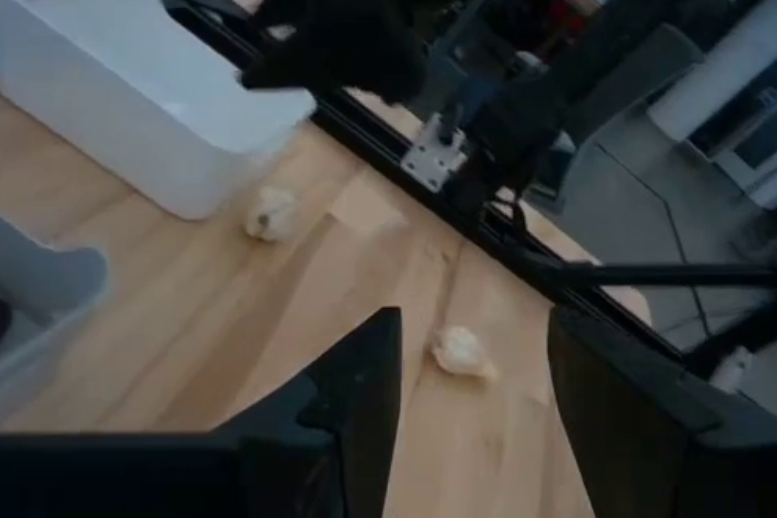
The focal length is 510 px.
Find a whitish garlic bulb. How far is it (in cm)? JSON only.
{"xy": [270, 214], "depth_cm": 38.5}
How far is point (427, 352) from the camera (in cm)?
43.7
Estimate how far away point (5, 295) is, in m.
0.26
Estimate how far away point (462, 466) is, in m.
0.38
